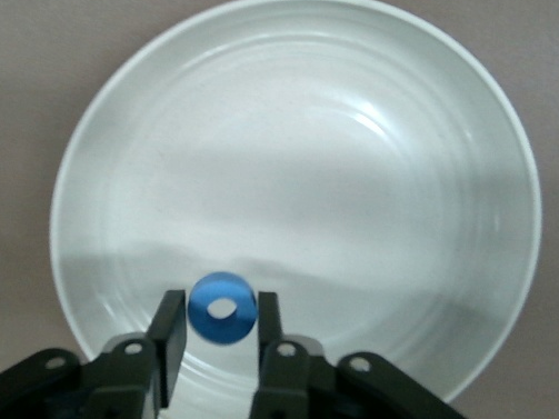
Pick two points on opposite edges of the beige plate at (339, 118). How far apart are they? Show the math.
Physical size ≈ 19.2 cm
Edge pixels: (64, 157), (541, 215)
Size in the image = √((541 - 64)² + (215 - 157)²) = 481 px
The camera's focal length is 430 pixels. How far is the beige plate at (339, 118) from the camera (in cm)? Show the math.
Distance = focal length × physical size / size in the image = 430 × 19.2 / 481 = 17.2 cm
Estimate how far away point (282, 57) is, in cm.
17.4
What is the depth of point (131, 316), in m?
0.189
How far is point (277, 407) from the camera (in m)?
0.090
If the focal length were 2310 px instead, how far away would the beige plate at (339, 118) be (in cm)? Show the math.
Distance = focal length × physical size / size in the image = 2310 × 19.2 / 481 = 92.2 cm
